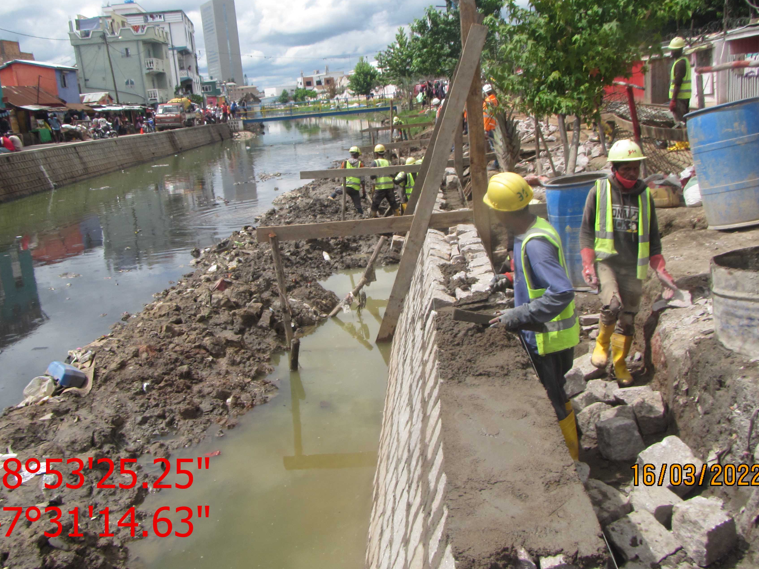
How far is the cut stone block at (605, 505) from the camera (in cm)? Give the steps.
Edges: (590, 478), (612, 521)
Physical span ≈ 25.0 cm
Apparent span = √((612 − 590)² + (521 − 478)²) = 48 px
Focal length ≈ 570 px
Depth = focal length × physical span / apparent span = 570 × 25.0 / 48 = 296.9 cm
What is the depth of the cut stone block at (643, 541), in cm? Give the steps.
Edges: (622, 517), (658, 563)
Physical span ≈ 28.0 cm
Apparent span = √((658 − 622)² + (563 − 517)²) = 58 px
Depth = focal length × physical span / apparent span = 570 × 28.0 / 58 = 275.2 cm
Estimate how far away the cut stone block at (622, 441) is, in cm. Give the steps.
Edges: (597, 438), (642, 438)
Physical span ≈ 29.1 cm
Apparent span = 642 − 597 = 45 px
Depth = focal length × physical span / apparent span = 570 × 29.1 / 45 = 368.6 cm
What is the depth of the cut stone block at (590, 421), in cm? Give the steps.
Edges: (601, 402), (584, 449)
Physical span ≈ 34.8 cm
Apparent span = √((601 − 584)² + (449 − 402)²) = 50 px
Depth = focal length × physical span / apparent span = 570 × 34.8 / 50 = 396.7 cm
